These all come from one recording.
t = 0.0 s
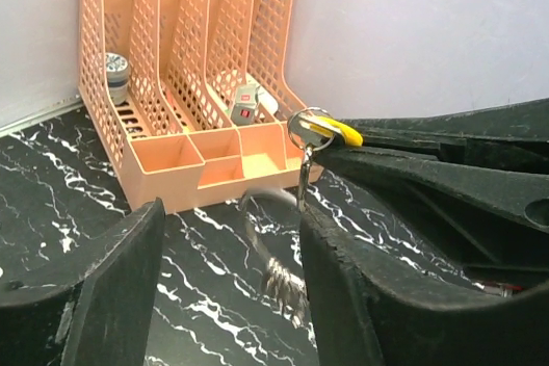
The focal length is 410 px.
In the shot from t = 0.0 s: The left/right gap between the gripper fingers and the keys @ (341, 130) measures 42 millimetres right.
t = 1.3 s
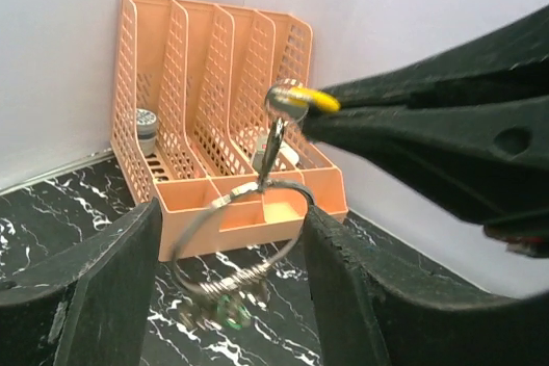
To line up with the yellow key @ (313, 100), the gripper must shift right.
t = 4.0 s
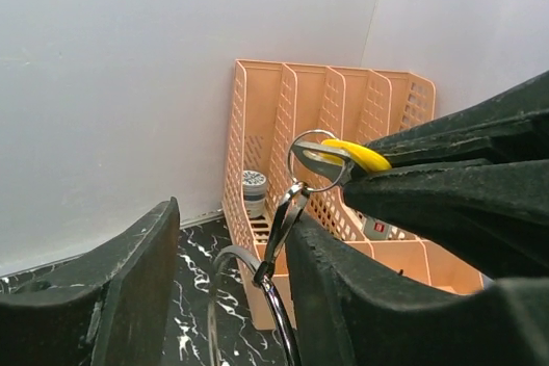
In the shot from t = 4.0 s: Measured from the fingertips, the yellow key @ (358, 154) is 58 millimetres away.
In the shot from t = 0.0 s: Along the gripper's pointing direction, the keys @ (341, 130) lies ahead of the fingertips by 26 millimetres.
